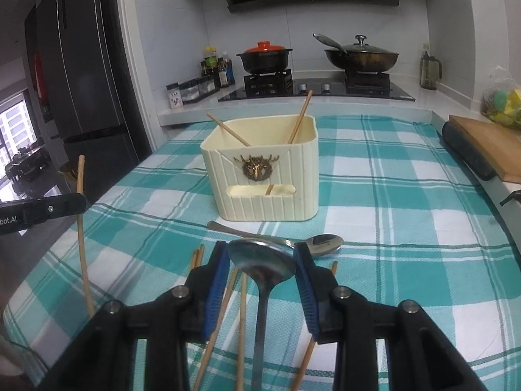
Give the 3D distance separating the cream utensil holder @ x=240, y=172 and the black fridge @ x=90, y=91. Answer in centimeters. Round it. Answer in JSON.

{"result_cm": 104}

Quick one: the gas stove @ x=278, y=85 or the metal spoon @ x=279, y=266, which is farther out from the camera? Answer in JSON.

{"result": "gas stove"}

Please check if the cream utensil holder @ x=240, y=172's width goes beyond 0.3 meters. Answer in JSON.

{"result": false}

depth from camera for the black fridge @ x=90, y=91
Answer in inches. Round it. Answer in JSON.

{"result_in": 33}

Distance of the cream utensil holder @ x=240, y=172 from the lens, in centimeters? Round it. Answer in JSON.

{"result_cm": 30}

